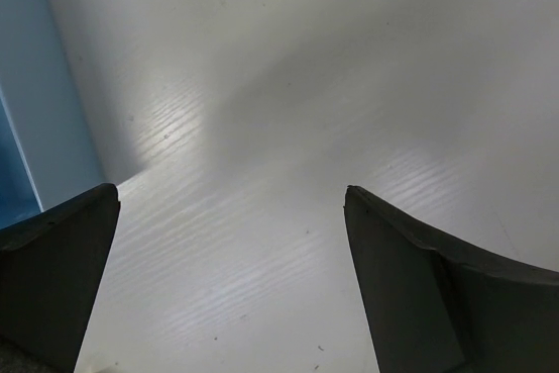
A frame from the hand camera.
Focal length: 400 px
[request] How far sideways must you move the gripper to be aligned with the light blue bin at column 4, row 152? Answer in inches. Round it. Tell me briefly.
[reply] Should be 6 inches to the left.
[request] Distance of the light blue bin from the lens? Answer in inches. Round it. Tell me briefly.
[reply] Looks like 10 inches.
